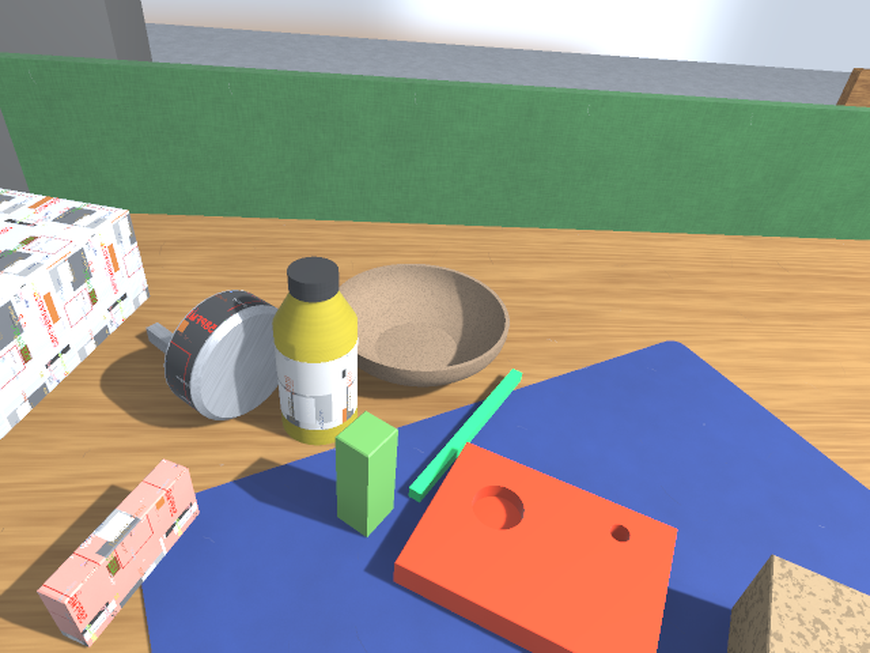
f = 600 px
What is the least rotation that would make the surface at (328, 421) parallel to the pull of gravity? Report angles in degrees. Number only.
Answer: 0
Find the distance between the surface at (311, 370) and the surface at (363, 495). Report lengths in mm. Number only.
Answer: 83
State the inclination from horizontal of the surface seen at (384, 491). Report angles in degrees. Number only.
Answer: 90
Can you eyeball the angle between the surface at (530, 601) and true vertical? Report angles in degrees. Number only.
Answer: 90
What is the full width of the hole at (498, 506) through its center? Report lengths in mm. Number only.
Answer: 31
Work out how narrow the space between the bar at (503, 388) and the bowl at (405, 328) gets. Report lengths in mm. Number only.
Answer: 17
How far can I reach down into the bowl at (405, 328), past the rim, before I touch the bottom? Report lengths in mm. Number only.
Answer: 37
